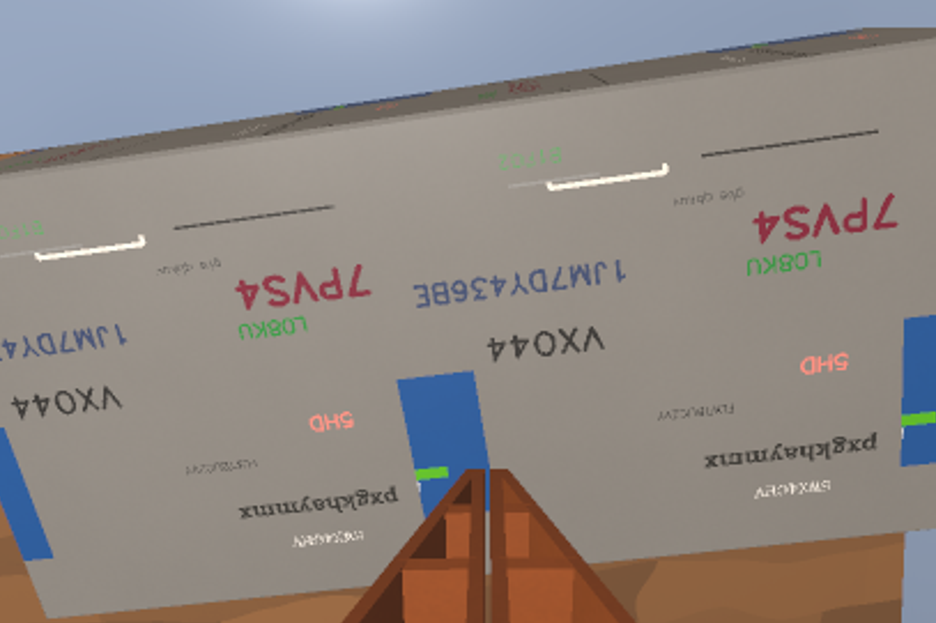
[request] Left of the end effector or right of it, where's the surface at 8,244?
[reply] Left
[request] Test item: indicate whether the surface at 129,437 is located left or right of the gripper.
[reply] Left
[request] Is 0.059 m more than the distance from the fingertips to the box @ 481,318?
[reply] Yes
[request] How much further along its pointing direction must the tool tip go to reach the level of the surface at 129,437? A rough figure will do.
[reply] ~3 cm
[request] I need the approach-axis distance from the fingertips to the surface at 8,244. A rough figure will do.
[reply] ~3 cm
